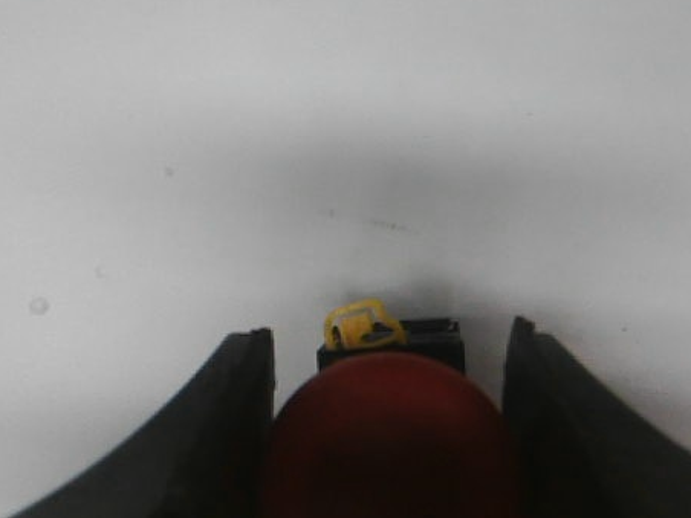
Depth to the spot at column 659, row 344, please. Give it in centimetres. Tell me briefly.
Maybe 19.0 centimeters.
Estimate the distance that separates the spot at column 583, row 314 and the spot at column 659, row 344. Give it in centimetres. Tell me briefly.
2.1 centimeters
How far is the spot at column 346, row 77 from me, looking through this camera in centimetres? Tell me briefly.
Maybe 18.9 centimeters.
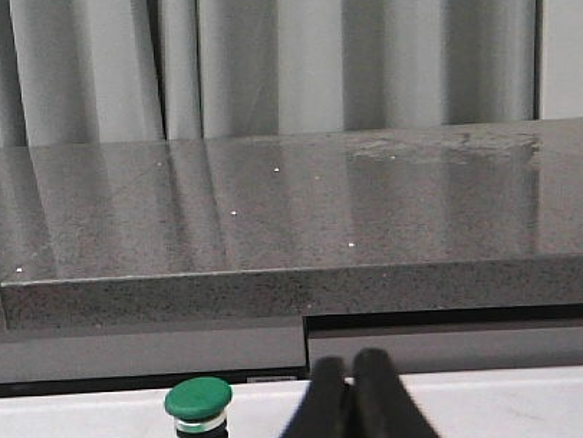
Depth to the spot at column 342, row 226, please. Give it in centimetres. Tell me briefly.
Maybe 62.9 centimeters.
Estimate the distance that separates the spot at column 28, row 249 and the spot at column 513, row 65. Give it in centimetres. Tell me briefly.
78.0 centimeters
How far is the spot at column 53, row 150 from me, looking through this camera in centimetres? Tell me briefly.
Maybe 113.0 centimeters.
